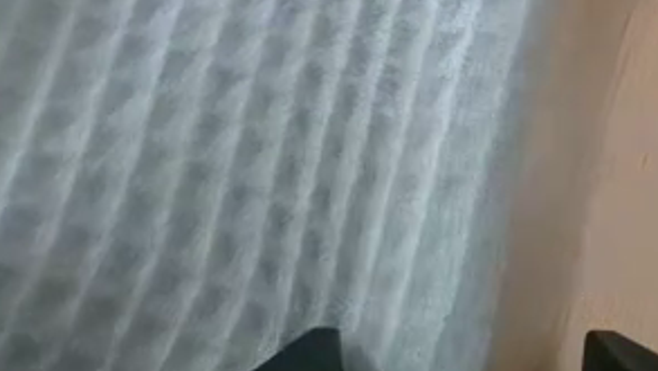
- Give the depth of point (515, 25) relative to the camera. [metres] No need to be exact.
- ~0.11 m
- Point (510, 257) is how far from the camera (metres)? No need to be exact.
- ~0.12 m
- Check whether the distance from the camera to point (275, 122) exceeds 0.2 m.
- No
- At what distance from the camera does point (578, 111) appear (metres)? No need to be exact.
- ~0.12 m
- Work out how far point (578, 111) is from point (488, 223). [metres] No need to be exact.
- ~0.03 m
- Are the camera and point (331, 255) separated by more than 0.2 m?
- No
